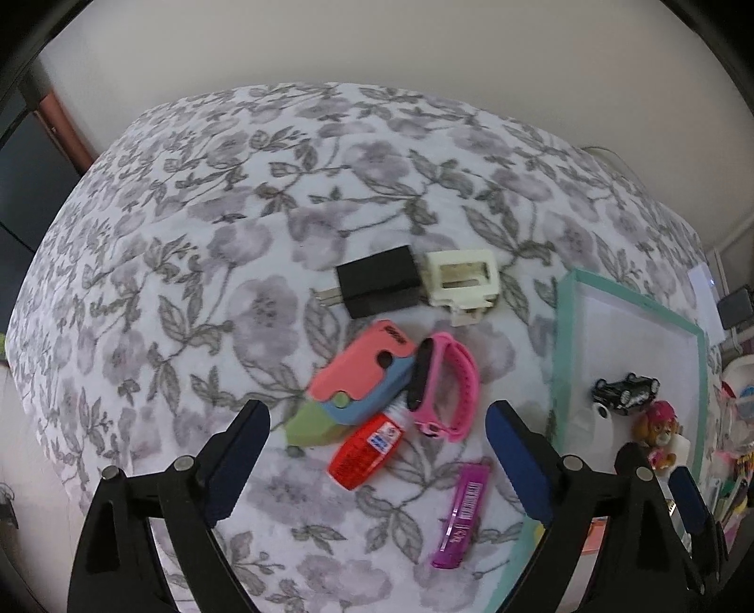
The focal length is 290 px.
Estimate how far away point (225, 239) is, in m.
0.236
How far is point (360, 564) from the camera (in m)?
0.151
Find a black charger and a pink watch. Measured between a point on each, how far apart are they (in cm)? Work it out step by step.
Black charger: pixel (383, 282), depth ≈ 17.8 cm
Pink watch: pixel (438, 348), depth ≈ 16.7 cm
Difference in the image plane ≈ 5.1 cm
Depth difference = 17.8 - 16.7 = 1.1 cm
Distance = sqrt(difference in the image plane^2 + depth difference^2) = sqrt(5.1^2 + 1.1^2) = 5.2 cm
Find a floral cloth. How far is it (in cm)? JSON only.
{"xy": [166, 305], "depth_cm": 21.7}
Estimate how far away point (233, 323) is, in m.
0.211
